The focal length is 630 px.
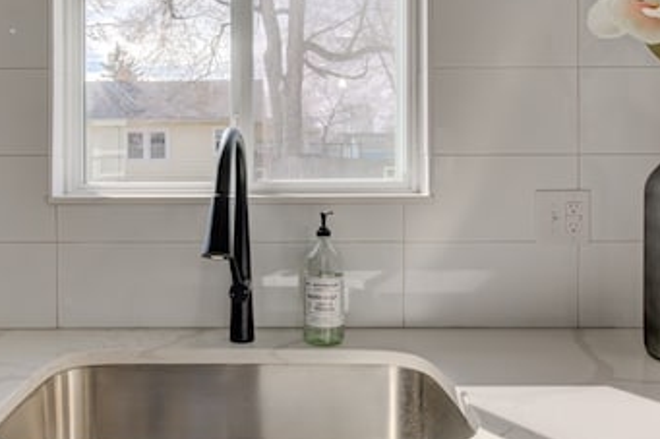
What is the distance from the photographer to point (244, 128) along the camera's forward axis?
4.51 ft

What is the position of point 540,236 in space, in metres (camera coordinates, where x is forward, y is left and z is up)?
(1.34, -0.42, -0.03)

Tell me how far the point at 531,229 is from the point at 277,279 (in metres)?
0.52

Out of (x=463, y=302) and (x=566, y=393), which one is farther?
(x=463, y=302)

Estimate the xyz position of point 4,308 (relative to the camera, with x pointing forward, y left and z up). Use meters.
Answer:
(1.24, 0.67, -0.18)

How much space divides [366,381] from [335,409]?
0.07 m

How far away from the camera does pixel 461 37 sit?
1.28 m

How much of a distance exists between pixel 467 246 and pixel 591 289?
266 mm

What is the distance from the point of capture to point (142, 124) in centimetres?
137

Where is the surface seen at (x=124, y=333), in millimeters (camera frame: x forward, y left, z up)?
(1242, 411, -226)

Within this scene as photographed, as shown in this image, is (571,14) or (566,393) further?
(571,14)

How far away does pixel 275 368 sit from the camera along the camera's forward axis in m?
1.16

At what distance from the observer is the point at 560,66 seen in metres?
1.30

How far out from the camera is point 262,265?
1289mm

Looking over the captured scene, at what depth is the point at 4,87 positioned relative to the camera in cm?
119

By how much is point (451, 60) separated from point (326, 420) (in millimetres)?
734

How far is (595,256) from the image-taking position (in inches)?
53.6

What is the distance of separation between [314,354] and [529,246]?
504 millimetres

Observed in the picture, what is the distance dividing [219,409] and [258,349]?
0.41 ft

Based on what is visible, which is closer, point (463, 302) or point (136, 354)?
point (136, 354)

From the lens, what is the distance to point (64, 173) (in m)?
1.30
